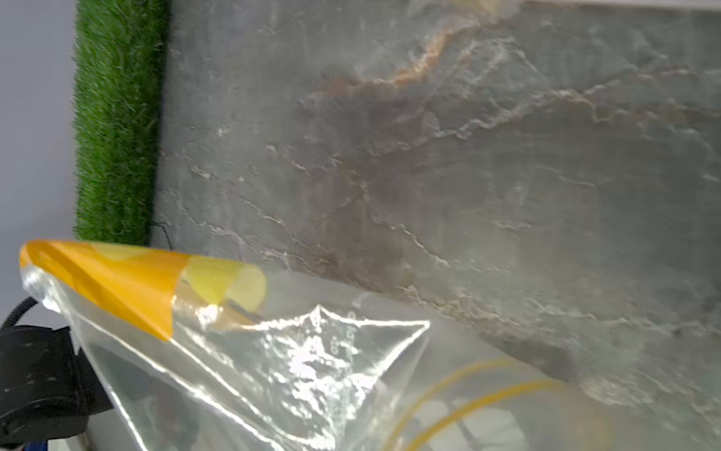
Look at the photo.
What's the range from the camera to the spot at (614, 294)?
14.5 cm from the camera.
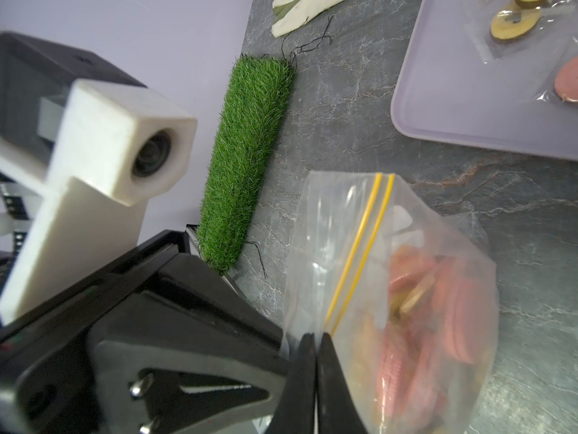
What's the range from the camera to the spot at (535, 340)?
15.5 cm from the camera.
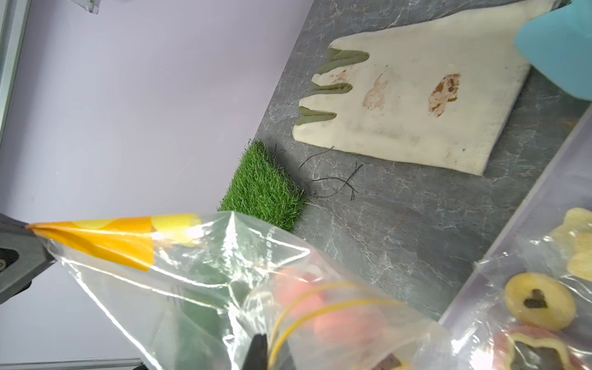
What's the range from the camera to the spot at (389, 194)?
28.0 cm from the camera.
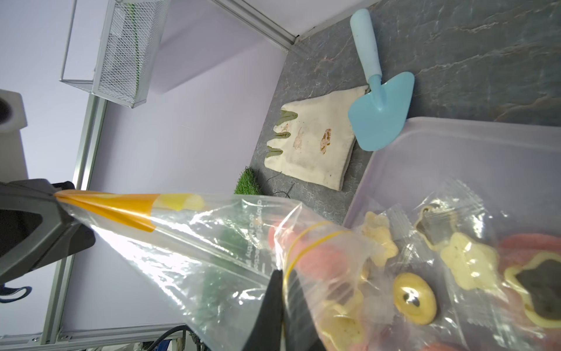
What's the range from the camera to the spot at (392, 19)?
24.3 cm from the camera.
